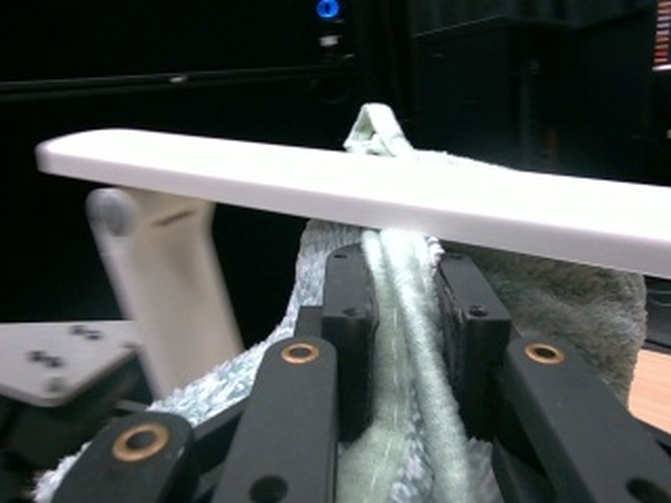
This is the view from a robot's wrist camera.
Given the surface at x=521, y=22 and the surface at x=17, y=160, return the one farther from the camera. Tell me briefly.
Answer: The surface at x=521, y=22 is deeper.
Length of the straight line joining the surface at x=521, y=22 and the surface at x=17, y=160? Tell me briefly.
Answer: Roughly 67.6 in in a straight line.
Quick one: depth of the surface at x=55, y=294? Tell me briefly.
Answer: It's about 43.6 in away.
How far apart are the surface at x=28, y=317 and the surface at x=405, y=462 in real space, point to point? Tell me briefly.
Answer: roughly 48.7 in
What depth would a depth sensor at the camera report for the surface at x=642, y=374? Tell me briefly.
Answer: 18.6 in from the camera.
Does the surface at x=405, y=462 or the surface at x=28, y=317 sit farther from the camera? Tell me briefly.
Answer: The surface at x=28, y=317 is further away.
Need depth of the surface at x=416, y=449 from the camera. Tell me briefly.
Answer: Looks like 3.0 in.
